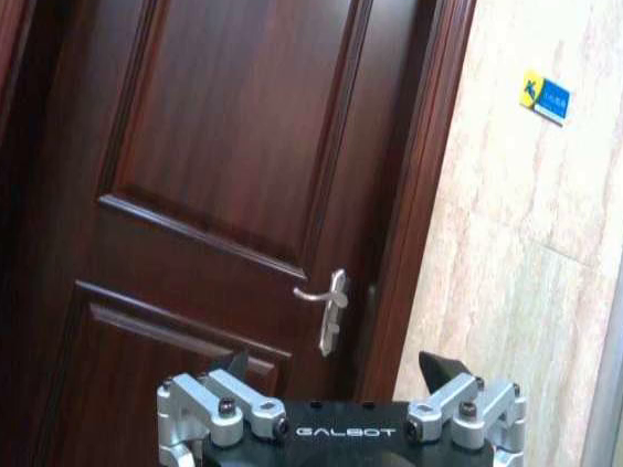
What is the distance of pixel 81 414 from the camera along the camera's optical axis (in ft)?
2.32

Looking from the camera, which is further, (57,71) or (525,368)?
(525,368)

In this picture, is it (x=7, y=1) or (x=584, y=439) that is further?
(x=584, y=439)

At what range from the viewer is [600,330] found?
825 mm

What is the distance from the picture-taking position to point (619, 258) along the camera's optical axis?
2.752 feet

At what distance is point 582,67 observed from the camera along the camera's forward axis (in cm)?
82.6

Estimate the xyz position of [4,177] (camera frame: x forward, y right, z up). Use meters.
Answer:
(0.623, -0.529, 0.073)

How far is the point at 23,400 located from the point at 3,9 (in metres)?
0.52

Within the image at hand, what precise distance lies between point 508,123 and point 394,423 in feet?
2.65

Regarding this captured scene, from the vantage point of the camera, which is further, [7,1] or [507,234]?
[507,234]

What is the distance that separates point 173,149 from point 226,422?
694 millimetres

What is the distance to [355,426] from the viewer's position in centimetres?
12.8

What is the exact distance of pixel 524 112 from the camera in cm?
79.5

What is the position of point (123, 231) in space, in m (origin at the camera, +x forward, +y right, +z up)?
(0.723, -0.378, 0.004)

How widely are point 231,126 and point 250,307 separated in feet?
0.96

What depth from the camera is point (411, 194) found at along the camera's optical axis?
727 millimetres

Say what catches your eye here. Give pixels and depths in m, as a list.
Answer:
- dark door [235, 182]: 0.771 m

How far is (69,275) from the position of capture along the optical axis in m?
0.70
